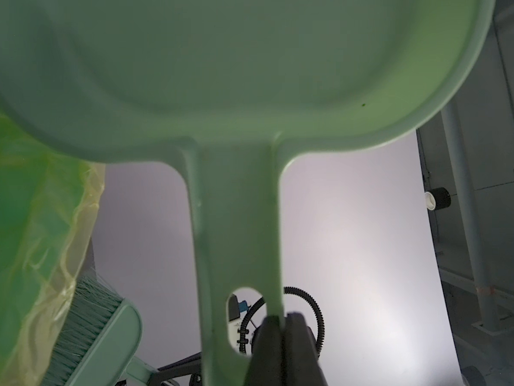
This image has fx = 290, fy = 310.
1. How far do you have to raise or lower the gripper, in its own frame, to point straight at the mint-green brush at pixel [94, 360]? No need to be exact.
It's 29 cm down.
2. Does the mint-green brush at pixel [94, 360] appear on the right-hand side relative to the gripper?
No.
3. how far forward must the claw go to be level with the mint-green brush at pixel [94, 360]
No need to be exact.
Around 17 cm to go.
